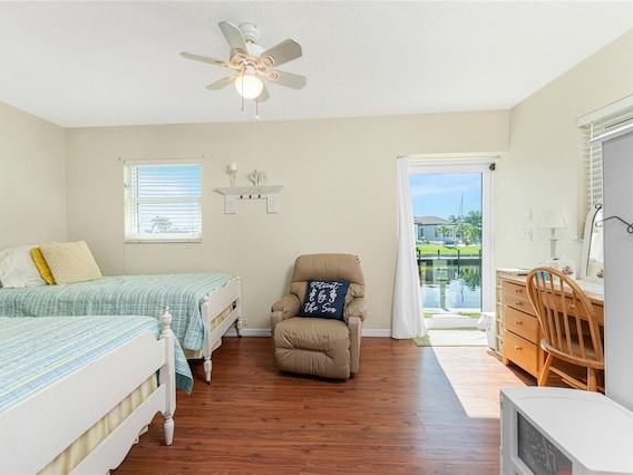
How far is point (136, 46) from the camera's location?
2.04m

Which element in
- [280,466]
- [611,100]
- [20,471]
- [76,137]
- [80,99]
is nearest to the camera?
[20,471]

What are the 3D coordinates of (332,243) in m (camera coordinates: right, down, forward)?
(0.18, 0.07, 3.53)

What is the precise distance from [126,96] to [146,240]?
161cm

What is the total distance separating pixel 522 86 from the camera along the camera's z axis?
2.87 meters

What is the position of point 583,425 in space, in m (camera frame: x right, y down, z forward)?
(0.85, 0.60, 1.00)

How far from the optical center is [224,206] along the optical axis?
11.6 ft

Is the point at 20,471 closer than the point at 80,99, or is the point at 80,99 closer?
the point at 20,471

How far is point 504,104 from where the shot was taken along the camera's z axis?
3.28 meters

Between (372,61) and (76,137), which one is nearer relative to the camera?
(372,61)

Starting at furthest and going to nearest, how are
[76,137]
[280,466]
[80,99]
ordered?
[76,137] → [80,99] → [280,466]

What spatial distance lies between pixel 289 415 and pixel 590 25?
128 inches

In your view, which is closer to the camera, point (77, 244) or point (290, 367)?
point (290, 367)

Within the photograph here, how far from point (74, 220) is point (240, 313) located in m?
2.38

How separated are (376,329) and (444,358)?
2.66 ft

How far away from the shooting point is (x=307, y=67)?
7.89 feet

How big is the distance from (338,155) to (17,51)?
2849mm

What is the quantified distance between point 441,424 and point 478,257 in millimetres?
2381

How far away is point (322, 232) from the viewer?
3.53 m

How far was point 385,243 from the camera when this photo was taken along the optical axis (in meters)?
3.54

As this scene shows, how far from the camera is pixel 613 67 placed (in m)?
2.26

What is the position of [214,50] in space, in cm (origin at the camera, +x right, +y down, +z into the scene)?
(-75, -136, 213)

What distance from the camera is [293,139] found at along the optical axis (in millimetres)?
3514
